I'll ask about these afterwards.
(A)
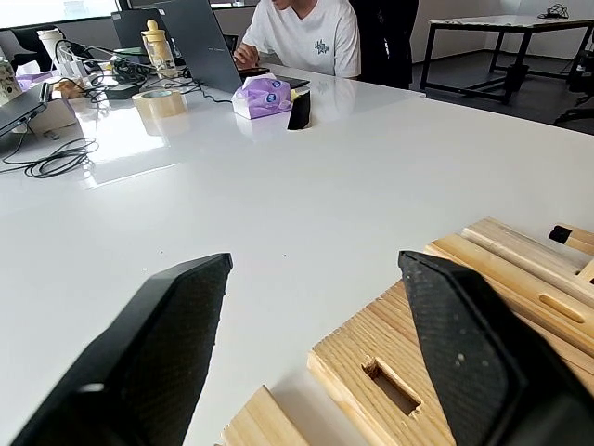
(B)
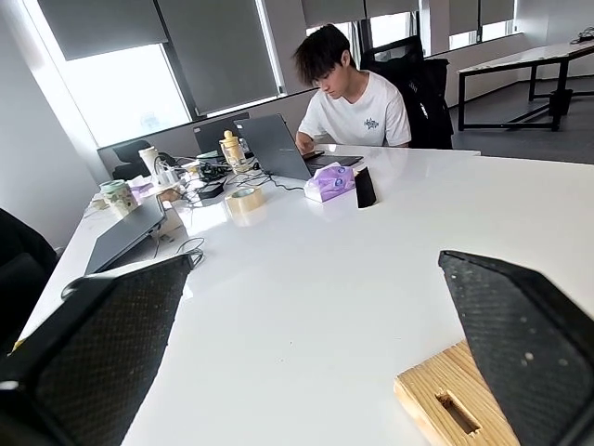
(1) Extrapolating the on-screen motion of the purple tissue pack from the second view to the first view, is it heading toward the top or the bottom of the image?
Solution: the top
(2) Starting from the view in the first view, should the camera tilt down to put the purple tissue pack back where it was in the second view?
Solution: no
